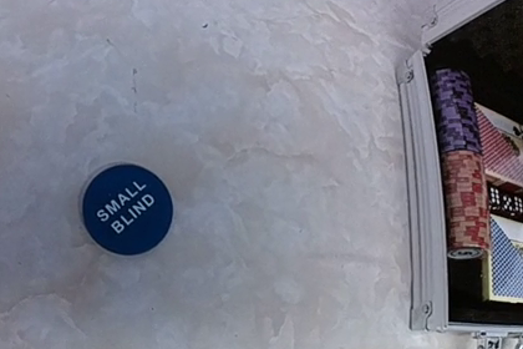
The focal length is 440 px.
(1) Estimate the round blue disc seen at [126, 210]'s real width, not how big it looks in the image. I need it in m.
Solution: 0.049 meters.
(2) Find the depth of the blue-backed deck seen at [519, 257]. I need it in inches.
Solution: 10.8 inches.
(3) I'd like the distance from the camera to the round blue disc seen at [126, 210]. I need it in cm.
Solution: 22.9 centimeters.
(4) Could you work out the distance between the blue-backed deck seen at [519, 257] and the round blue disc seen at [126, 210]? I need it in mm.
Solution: 284 millimeters.
